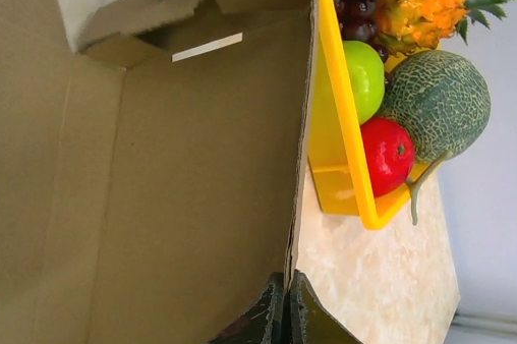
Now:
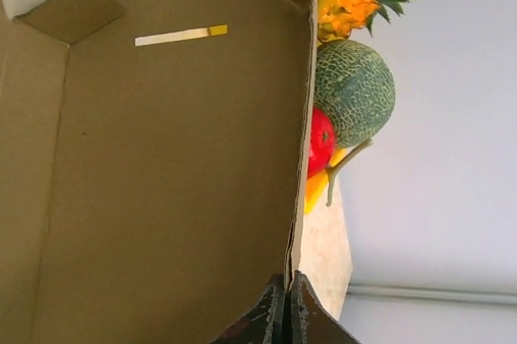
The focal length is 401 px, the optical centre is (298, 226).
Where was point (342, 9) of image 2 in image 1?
[422, 19]
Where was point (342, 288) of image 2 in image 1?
[445, 318]
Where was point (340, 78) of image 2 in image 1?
[422, 90]
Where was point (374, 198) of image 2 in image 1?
[482, 221]
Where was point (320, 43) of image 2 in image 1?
[404, 56]
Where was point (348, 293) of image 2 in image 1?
[454, 324]
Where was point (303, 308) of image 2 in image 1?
on the gripper
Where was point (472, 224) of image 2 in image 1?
out of view
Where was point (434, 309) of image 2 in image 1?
out of view
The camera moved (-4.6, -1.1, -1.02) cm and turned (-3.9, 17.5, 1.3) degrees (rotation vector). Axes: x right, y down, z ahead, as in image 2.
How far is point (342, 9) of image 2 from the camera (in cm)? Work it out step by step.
Match in image 1: (422, 19)
Lens distortion: small
Corrected for the turn = (422, 19) rotated by (3.9, -17.5, -1.3) degrees = (293, -8)
Parallax in x = 293 − 342 = -49 px
Pixels from centre = 293 − 298 = -5 px
Depth = (focal length × move right − pixels from centre × move ahead) / parallax = (401 × (-4.6) − (-5) × (-1.02)) / (-49) = (-1844.6 − 5.1) / (-49) = -1849.7 / (-49) = 37.7 cm
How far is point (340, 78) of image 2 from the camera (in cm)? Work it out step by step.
Match in image 1: (422, 90)
Lens distortion: small
Corrected for the turn = (422, 90) rotated by (3.9, -17.5, -1.3) degrees = (294, 64)
Parallax in x = 294 − 340 = -46 px
Pixels from centre = 294 − 298 = -4 px
Depth = (focal length × move right − pixels from centre × move ahead) / parallax = (401 × (-4.6) − (-4) × (-1.02)) / (-46) = (-1844.6 − 4.08) / (-46) = -1848.68 / (-46) = 40.2 cm
